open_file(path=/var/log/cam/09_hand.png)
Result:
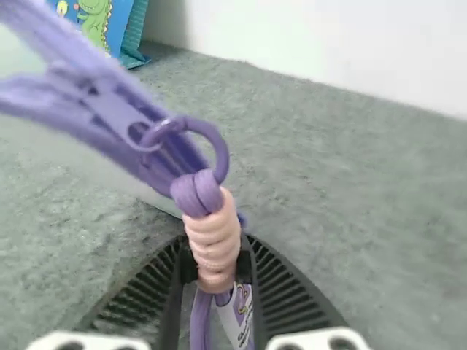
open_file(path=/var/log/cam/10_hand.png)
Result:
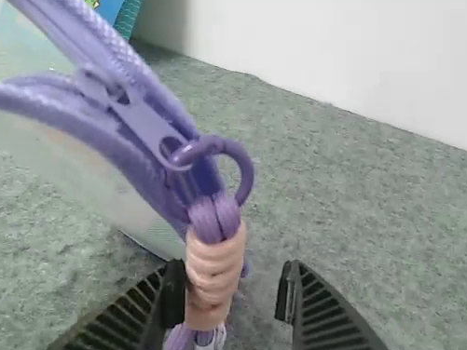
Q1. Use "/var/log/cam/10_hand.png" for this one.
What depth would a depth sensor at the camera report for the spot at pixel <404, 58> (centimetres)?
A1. 43.1 cm.

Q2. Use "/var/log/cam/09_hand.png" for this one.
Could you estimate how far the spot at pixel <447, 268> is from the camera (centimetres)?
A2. 24.3 cm.

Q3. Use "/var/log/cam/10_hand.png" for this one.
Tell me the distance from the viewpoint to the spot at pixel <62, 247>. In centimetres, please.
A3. 28.2 cm.

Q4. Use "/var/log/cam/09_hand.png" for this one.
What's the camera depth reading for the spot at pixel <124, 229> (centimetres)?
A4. 26.6 cm.

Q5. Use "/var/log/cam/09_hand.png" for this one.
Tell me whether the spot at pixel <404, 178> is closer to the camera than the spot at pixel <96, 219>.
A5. No.

